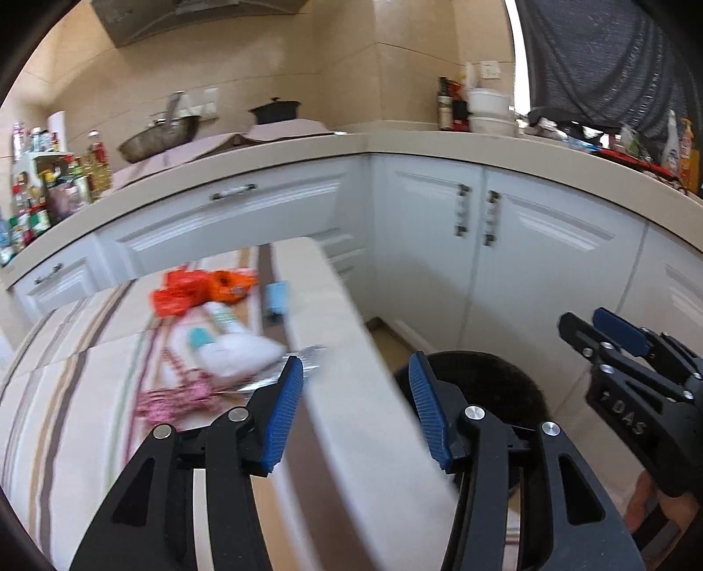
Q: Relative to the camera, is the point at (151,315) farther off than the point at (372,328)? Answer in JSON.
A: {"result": false}
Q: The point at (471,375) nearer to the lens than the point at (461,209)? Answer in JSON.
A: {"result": true}
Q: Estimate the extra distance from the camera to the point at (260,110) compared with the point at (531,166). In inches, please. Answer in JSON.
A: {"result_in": 16}
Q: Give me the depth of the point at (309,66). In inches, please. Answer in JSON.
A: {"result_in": 36}
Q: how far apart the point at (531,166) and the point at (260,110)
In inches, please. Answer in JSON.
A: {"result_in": 34}
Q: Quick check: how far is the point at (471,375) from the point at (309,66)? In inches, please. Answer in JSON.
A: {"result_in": 55}
